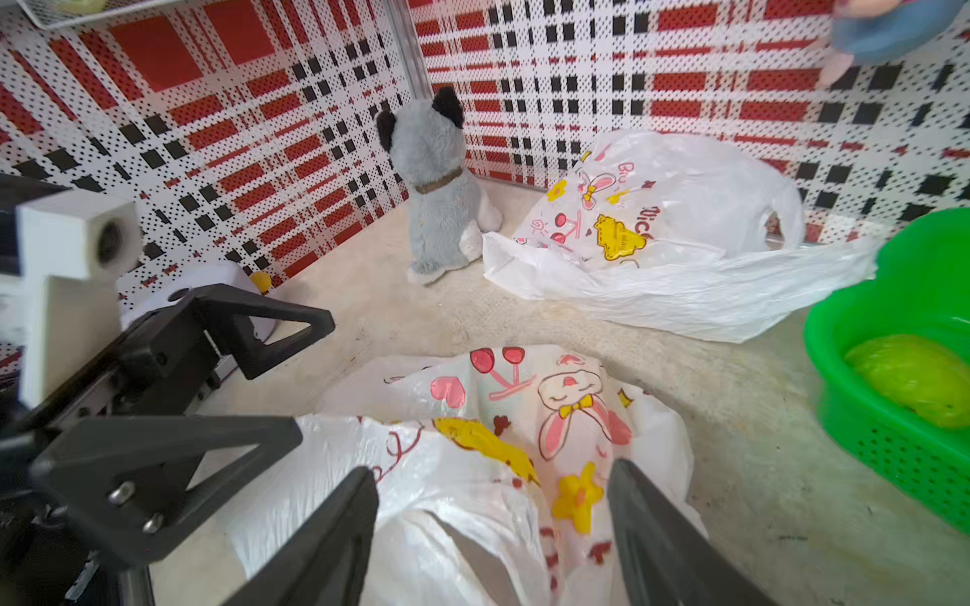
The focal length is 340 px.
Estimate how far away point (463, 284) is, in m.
0.53
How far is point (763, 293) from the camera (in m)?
0.28
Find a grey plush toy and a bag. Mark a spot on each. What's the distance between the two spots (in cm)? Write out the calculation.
Grey plush toy: pixel (422, 137), depth ≈ 46.6 cm
Bag: pixel (641, 243), depth ≈ 42.4 cm
Difference across the image ≈ 31.5 cm
Depth difference = 46.6 - 42.4 = 4.2 cm
Distance = √(difference across the image² + depth difference²) = √(31.5² + 4.2²) = 31.8 cm
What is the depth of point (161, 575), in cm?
31.5
